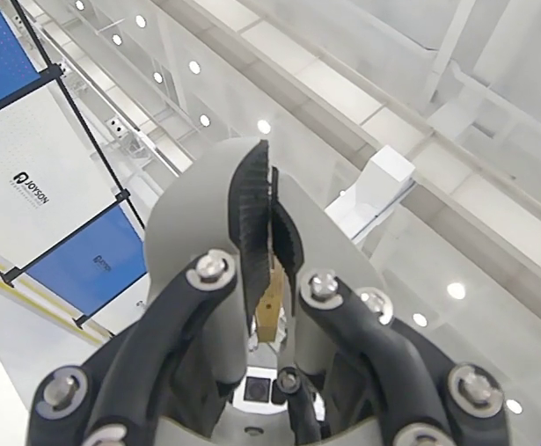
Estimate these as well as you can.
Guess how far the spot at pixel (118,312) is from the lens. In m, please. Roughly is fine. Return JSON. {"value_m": 5.02}
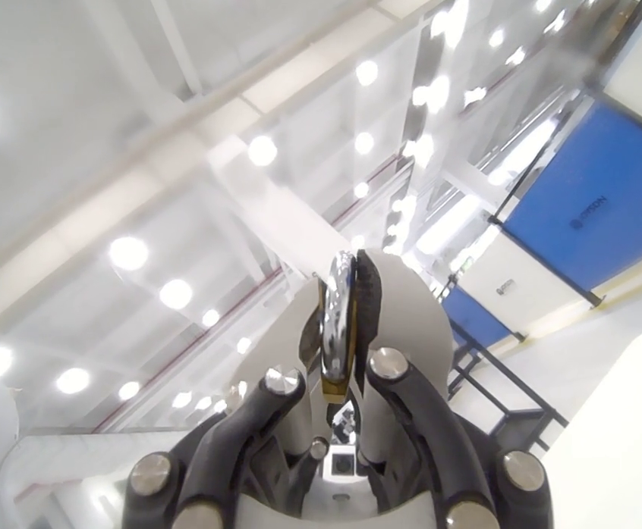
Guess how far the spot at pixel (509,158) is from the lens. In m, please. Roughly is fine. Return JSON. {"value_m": 4.23}
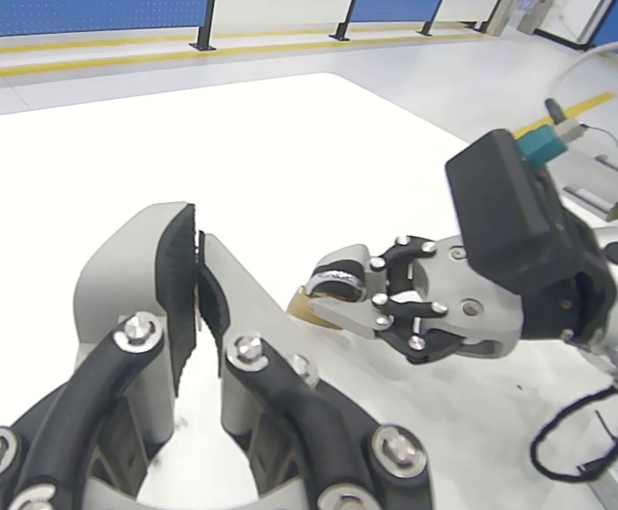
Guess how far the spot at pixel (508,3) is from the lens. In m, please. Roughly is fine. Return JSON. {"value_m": 4.93}
